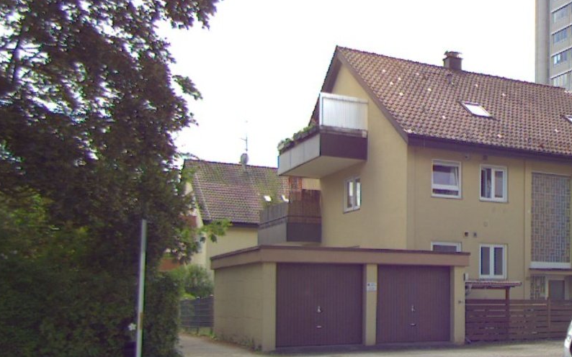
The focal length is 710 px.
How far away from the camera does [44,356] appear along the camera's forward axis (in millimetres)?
12665

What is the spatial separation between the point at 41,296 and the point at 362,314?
8.70 metres

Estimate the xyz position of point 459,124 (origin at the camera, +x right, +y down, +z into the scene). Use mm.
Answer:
(6097, -1894, 24868)

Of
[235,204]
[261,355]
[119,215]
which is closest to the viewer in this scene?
[119,215]

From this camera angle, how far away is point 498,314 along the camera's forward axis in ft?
68.2

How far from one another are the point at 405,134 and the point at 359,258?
5.77 metres

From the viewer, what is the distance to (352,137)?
88.6 feet

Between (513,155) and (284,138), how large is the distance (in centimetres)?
928

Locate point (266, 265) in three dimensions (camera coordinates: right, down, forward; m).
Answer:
(-0.49, 2.10, 18.45)

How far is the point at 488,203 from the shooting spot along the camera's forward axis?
24626mm

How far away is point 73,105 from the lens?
15671mm

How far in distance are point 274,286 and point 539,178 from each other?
1219 cm

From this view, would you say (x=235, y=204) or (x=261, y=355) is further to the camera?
(x=235, y=204)

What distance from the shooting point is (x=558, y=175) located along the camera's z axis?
25861mm

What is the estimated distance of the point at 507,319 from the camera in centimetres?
2084

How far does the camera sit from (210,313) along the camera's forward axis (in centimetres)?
2375

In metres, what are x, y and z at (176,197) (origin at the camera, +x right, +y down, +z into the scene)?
(-1.94, 0.37, 13.91)

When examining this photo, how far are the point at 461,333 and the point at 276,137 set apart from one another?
13.1 meters

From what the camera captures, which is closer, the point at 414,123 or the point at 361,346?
the point at 361,346

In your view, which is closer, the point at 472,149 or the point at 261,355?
the point at 261,355

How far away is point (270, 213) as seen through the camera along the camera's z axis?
109ft

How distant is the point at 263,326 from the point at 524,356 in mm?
6851

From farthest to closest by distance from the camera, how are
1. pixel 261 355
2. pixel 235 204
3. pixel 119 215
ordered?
pixel 235 204
pixel 261 355
pixel 119 215
